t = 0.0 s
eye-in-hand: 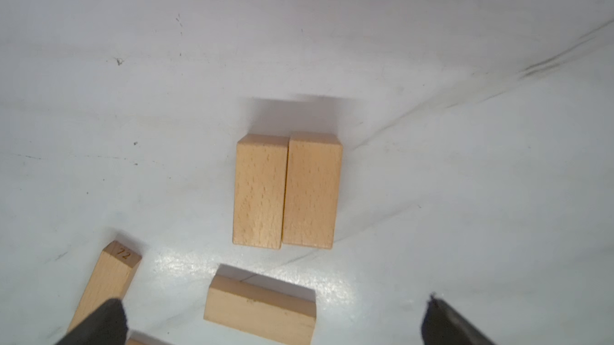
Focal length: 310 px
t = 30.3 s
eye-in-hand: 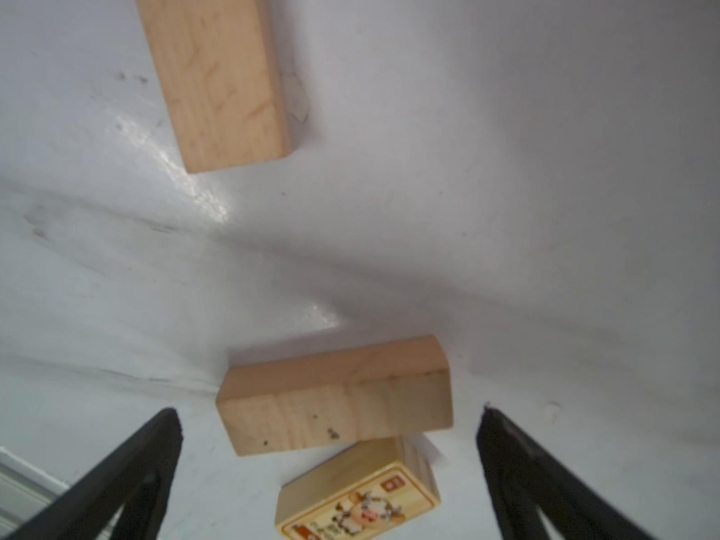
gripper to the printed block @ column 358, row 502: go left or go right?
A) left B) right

B

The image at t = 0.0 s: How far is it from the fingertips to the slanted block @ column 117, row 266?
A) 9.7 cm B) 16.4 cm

B

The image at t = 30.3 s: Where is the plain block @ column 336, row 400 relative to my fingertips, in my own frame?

Right 0.4 cm / up 0.4 cm / forward 0.6 cm.

